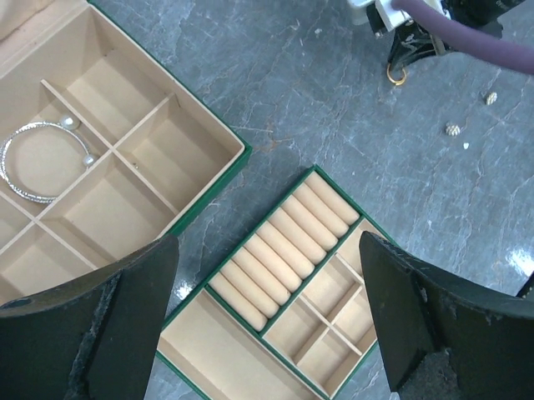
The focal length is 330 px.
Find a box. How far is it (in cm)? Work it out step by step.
Position in the image: (277, 327)
Opposite edges: (230, 254), (354, 372)
Size in the image = sqrt((354 - 230)**2 + (372 - 254)**2) = 171 px
Actual size ~ 15.2 cm
Distance = focal length * actual size / size in the image = 330 * 15.2 / 171 = 29.3 cm
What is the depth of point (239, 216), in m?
0.312
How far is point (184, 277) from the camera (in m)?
0.299
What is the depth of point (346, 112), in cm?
34.0
